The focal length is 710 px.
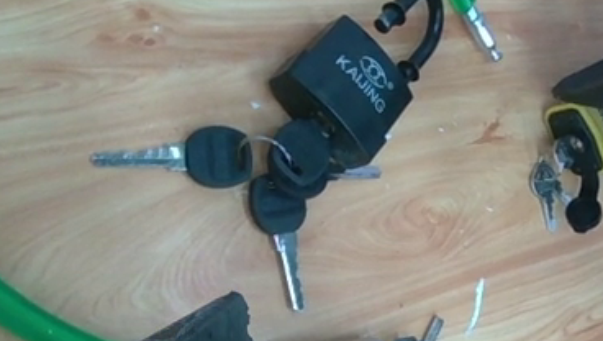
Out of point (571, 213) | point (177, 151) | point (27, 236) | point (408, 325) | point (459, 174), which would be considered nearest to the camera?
point (27, 236)

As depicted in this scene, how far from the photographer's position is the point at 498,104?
407 mm

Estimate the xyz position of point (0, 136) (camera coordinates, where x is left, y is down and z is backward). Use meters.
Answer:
(0.106, -0.011, -0.288)

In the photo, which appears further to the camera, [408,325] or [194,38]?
[408,325]

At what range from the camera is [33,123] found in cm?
29.3

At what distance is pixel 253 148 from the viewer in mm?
332

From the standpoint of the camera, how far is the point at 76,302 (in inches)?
11.42

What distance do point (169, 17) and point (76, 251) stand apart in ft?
0.34

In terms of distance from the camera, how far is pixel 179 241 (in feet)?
1.02

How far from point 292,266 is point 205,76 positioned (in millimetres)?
91

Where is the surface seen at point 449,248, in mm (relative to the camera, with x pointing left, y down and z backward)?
(-80, 42, -377)

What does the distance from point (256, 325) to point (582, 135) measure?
0.22 metres

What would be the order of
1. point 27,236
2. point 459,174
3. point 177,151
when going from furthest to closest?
point 459,174
point 177,151
point 27,236

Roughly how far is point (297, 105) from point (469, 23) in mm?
125

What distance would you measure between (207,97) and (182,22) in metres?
0.03

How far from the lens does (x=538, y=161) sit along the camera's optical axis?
41.5cm

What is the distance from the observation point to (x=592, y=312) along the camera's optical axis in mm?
422

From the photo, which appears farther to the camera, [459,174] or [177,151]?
[459,174]

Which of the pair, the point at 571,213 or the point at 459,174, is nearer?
the point at 459,174

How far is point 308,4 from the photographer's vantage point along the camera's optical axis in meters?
0.35

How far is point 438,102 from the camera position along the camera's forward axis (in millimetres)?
385

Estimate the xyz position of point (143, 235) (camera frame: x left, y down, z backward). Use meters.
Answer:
(0.062, 0.027, -0.305)
